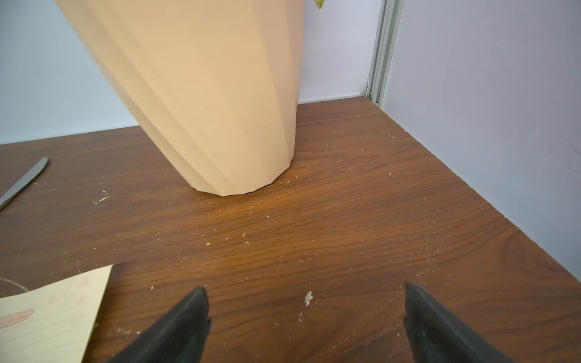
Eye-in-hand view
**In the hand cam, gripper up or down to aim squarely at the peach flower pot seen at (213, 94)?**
Up

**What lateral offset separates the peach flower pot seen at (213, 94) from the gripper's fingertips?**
69mm left

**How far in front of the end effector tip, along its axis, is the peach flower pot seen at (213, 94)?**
120mm

